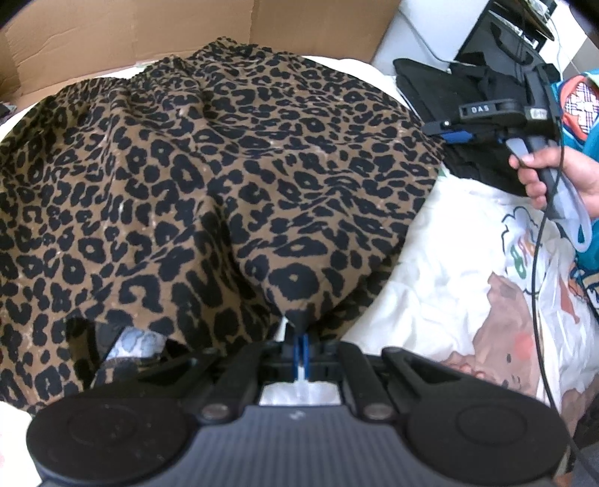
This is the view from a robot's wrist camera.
1. Of pixel (114,401) and pixel (269,46), which lies nearer to the camera?
pixel (114,401)
2. Pixel (269,46) is how far from pixel (114,401)?
49.8 centimetres
3. Determine whether pixel (312,28) is positioned farther from the camera than pixel (378,224). True or false?
true
4. What's the extra depth of pixel (293,26) beyond pixel (366,247)?
12.9 centimetres
5. Is pixel (233,103) more distant from the camera than 40 centimetres? True or false?
false
6. how far pixel (378,224) from pixel (293,26)
37.4 centimetres
